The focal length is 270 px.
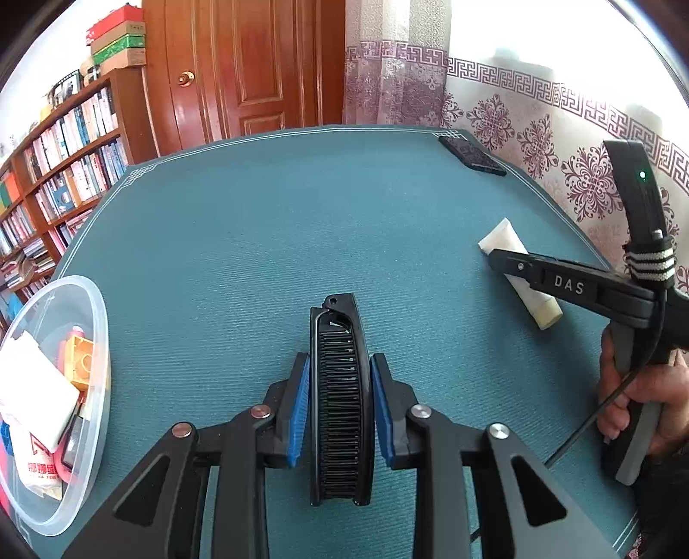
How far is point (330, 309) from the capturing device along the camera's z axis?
0.413 feet

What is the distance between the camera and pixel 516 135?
36.4 centimetres

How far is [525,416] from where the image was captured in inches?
4.64

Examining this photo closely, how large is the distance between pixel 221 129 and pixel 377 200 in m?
1.02

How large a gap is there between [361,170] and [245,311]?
0.774ft

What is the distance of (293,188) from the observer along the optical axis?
0.27 metres

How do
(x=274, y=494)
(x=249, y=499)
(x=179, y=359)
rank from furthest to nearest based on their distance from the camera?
(x=179, y=359), (x=274, y=494), (x=249, y=499)

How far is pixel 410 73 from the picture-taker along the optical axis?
1.337ft

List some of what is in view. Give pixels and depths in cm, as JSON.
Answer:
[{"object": "black comb", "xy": [340, 400], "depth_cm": 10.3}, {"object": "green table mat", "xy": [259, 237], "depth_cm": 21.7}]

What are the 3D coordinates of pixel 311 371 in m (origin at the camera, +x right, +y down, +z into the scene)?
(-0.012, 0.033, 0.109)

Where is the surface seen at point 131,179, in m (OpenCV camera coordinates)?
(-0.395, -0.218, 0.351)

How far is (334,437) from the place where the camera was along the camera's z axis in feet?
0.31

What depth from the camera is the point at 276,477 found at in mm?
103

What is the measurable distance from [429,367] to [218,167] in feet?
1.23

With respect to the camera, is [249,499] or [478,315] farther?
[478,315]

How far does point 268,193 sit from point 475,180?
0.899ft

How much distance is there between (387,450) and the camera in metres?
0.07

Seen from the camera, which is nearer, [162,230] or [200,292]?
[200,292]
